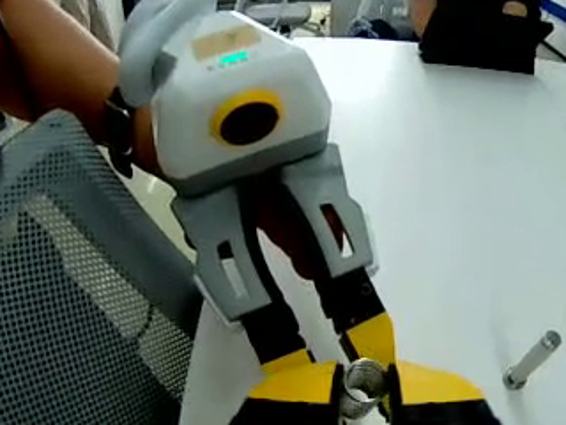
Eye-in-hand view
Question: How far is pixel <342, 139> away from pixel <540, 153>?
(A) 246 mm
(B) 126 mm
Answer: A

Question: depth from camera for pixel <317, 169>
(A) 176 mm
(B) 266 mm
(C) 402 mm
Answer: A

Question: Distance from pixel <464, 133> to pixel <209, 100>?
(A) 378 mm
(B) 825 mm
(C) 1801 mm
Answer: A

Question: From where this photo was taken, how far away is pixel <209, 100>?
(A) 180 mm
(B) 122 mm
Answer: B

